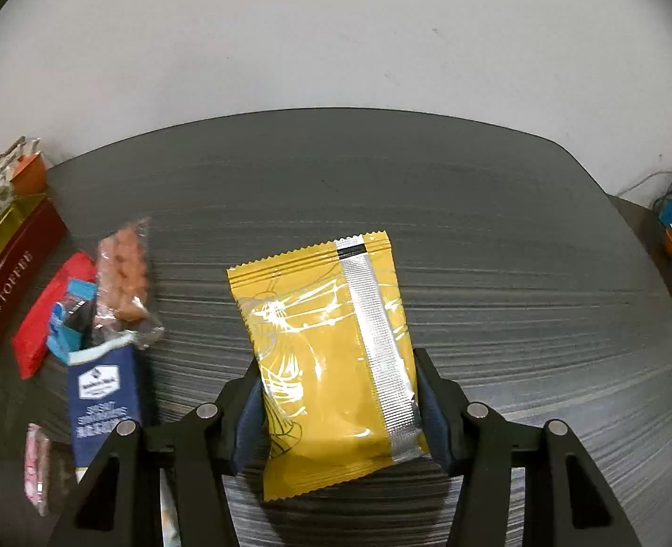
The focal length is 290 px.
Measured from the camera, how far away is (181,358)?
0.133 metres

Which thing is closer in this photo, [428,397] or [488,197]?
[428,397]

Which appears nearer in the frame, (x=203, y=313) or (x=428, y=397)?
(x=428, y=397)

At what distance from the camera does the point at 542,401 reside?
0.368ft

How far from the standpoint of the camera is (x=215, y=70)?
303mm

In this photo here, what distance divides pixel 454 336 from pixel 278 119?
1.063ft

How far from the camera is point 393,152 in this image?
10.29 inches

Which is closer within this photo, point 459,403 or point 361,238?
point 459,403

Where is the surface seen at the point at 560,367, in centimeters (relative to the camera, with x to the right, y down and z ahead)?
(12.8, 5.3, 12.3)

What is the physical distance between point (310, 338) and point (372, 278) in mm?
31

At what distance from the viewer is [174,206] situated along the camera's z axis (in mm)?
217

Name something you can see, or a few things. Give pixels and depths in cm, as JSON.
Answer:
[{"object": "yellow snack packet", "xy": [329, 360], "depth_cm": 9.7}]

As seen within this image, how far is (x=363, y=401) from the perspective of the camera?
0.093 metres

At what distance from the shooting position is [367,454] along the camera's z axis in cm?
8.8

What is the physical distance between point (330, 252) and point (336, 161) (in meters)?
0.169

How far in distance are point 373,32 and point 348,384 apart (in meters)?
0.381

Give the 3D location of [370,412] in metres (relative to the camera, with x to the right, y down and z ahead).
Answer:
(0.012, 0.048, 0.092)

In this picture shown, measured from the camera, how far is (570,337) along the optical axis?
134 millimetres
